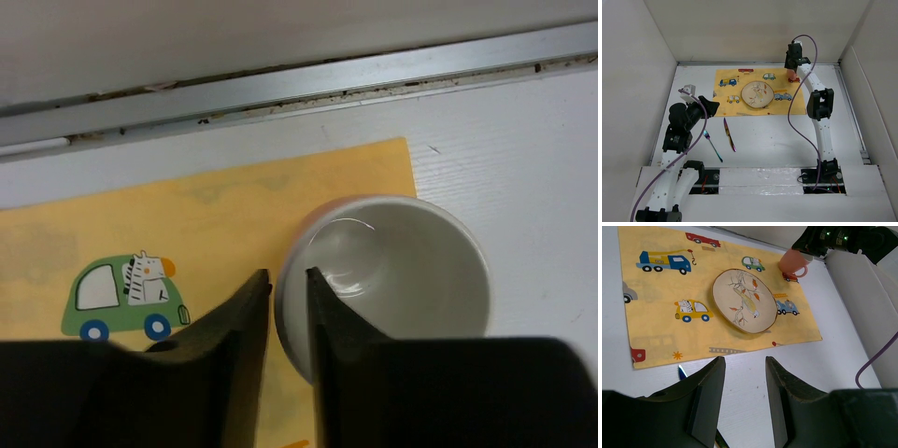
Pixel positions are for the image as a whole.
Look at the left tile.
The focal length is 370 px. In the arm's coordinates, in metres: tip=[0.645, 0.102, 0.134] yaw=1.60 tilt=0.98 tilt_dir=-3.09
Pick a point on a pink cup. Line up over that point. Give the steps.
Pink cup: pixel (401, 270)
Going straight down, the gripper lands at: (299, 271)
Gap right in the image ≈ 0.057 m
Gap up in the image ≈ 0.000 m
Image right, in the arm's axes = (cos(yaw), sin(yaw)) = (cos(1.60), sin(1.60)) = (-0.029, 1.000)
Image up, in the arm's axes = (-sin(yaw), cos(yaw)) = (-1.000, -0.029)
Move = gap right × image right + gap up × image up = 0.057 × (-0.029, 1.000) + 0.000 × (-1.000, -0.029) = (-0.002, 0.057) m
New position = tip + move = (0.645, 0.102) + (-0.002, 0.057) = (0.643, 0.159) m
Length of the move = √((-0.002)² + 0.057²) = 0.057 m
Lined up already (within 0.02 m)? 0.057 ≥ 0.02, so no
